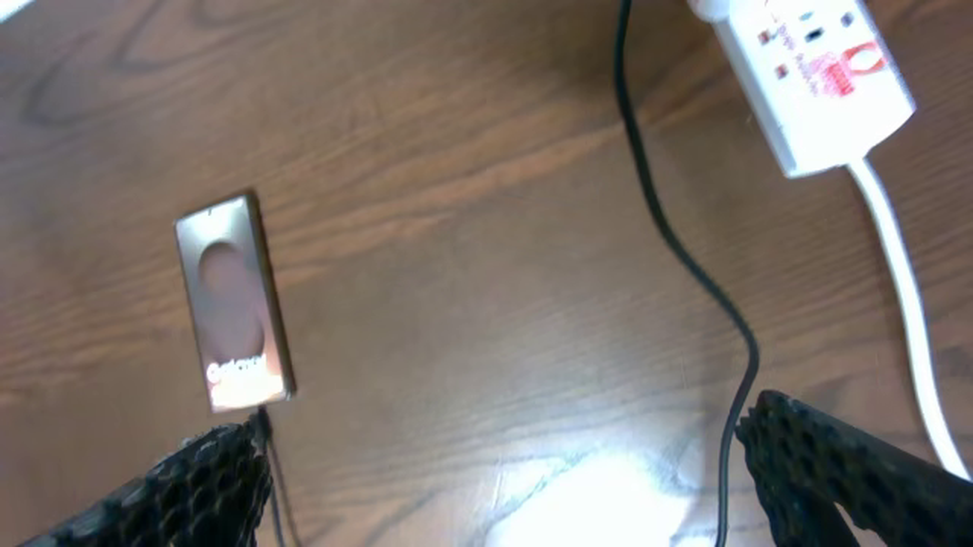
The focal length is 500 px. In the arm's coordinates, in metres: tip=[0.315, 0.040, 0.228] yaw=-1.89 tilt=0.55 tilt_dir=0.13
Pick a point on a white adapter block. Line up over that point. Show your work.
White adapter block: pixel (818, 76)
Where the gripper would land: (577, 347)
Offset right in the image: about 0.136 m
Offset up in the image: about 0.153 m
Image right, in the arm's axes = (cos(yaw), sin(yaw)) = (cos(-1.89), sin(-1.89)) = (-0.314, -0.949)
Image up, in the arm's axes = (-sin(yaw), cos(yaw)) = (0.949, -0.314)
Move = offset right * image right + offset up * image up = 0.136 * (-0.314, -0.949) + 0.153 * (0.949, -0.314) = (0.102, -0.177) m
Goal = tip + move = (0.315, 0.040) + (0.102, -0.177) = (0.417, -0.137) m
Length of the move = sqrt(0.102^2 + (-0.177)^2) = 0.204 m
Lined up to begin with (within 0.02 m)? 0.204 >= 0.02, so no
